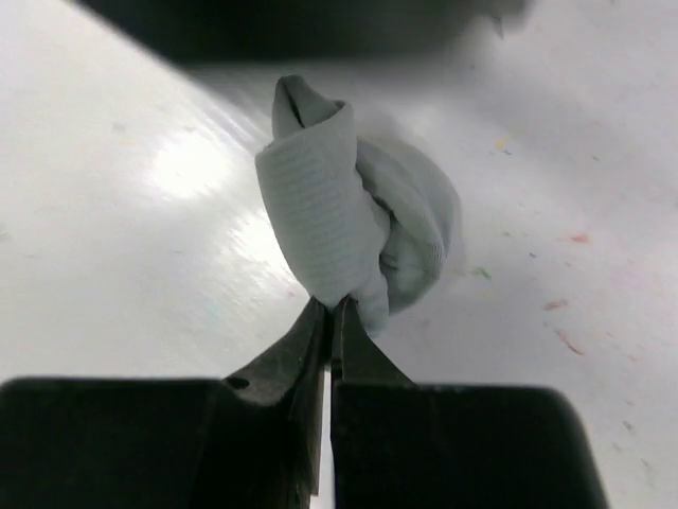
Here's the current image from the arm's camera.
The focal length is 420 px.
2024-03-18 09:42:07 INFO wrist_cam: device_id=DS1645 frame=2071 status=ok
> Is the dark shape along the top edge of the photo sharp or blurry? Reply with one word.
Blurry
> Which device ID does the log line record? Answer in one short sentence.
The device ID recorded is DS1645.
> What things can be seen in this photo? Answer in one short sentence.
A bundled grey cloth item, black gripper jaws, a dark blurry shape and a white surface with coloured marks are in view.
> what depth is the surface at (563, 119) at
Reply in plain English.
Close to 15.3 centimetres.
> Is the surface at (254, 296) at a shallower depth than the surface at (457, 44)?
no
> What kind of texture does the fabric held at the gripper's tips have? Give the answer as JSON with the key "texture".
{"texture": "ribbed"}
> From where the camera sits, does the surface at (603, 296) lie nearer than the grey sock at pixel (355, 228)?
no
